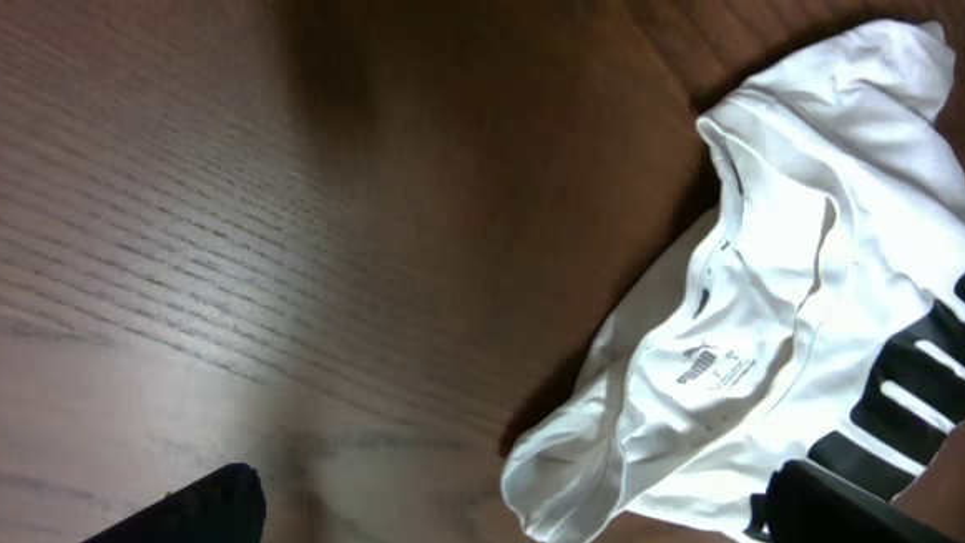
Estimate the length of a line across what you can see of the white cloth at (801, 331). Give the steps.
Physical size ≈ 26.5 cm
Edges: (692, 527), (952, 65)
Size in pixels = √((952 − 692)² + (527 − 65)²) = 530 px
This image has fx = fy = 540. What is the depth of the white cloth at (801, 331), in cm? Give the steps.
Depth = focal length × physical size ÷ size in pixels = 540 × 26.5 ÷ 530 = 27.0 cm
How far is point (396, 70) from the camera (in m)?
0.19
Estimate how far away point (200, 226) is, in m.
0.19
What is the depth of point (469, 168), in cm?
21.1
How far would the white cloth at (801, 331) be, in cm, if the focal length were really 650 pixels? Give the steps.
Depth = focal length × physical size ÷ size in pixels = 650 × 26.5 ÷ 530 = 32.5 cm
